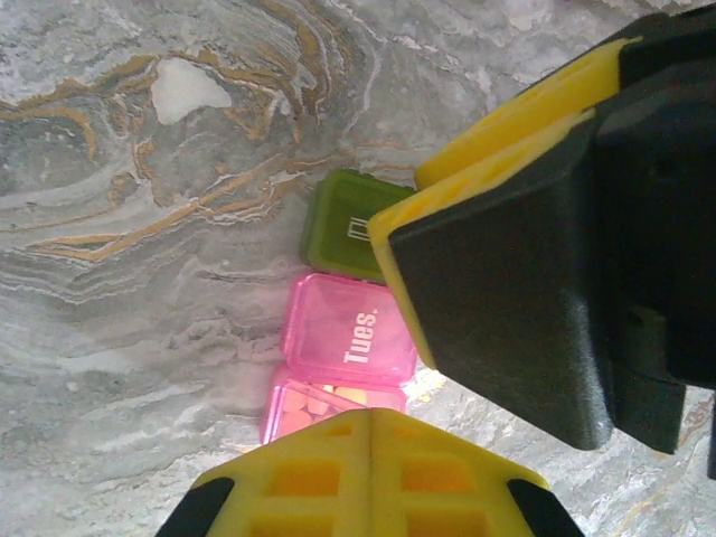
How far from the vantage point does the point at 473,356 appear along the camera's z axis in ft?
0.288

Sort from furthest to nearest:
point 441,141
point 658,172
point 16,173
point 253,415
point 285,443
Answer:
1. point 441,141
2. point 253,415
3. point 16,173
4. point 285,443
5. point 658,172

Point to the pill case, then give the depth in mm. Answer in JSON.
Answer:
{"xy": [349, 332], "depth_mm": 126}

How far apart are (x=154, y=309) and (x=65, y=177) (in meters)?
0.043

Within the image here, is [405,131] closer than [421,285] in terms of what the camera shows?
No

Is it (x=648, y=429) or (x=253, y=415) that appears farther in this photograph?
(x=253, y=415)

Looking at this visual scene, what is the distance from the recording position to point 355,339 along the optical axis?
12.7 centimetres

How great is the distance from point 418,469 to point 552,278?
3.6 centimetres

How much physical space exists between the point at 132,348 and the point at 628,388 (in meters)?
0.123

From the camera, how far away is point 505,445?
0.171 metres

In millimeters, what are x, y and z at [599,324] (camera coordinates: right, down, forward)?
(38, 9, 70)

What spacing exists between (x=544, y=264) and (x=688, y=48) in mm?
56

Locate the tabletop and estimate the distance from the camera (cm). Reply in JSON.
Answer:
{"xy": [134, 280], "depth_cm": 12.5}

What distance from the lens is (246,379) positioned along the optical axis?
137mm

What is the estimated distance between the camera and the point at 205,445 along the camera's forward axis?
0.133 m

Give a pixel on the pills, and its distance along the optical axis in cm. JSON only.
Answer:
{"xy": [327, 401], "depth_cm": 13.4}

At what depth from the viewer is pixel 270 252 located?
5.45 inches

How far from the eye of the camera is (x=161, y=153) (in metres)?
0.127

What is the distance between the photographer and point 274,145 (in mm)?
138

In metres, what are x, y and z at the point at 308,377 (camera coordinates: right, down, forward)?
(-0.016, 0.032, 0.128)
